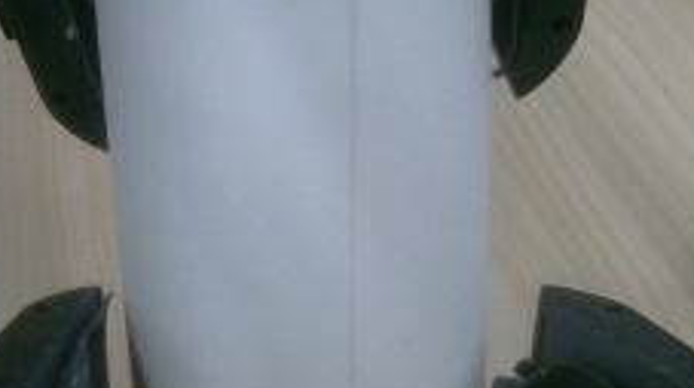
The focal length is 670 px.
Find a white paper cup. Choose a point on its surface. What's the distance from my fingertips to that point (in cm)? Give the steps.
Where the fingertips would meet: at (311, 323), depth: about 11.2 cm
White paper cup: at (295, 29), depth: about 7.6 cm
Ahead = object depth - fingertip depth = 7.6 - 11.2 = -3.6 cm
Right of the fingertips: about -0.5 cm
Down from the fingertips: about -3.6 cm
Distance = sqrt(ahead^2 + right^2 + down^2) = sqrt((-3.6)^2 + (-0.5)^2 + (-3.6)^2) = 5.1 cm
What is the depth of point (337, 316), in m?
0.081
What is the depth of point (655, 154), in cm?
23.5
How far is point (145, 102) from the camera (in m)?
0.082
